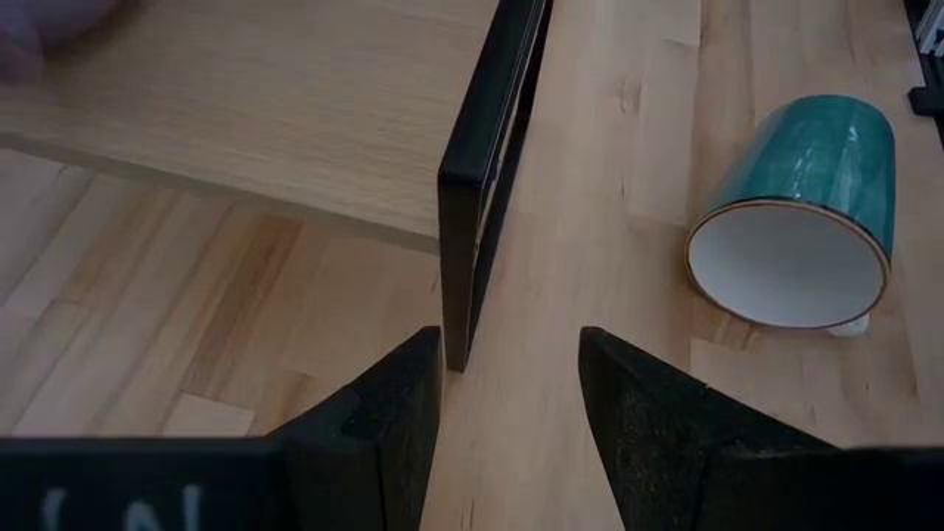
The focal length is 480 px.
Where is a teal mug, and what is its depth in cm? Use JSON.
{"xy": [788, 245], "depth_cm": 24.8}
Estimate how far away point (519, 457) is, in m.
0.255
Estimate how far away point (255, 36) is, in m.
0.173
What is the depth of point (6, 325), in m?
0.264
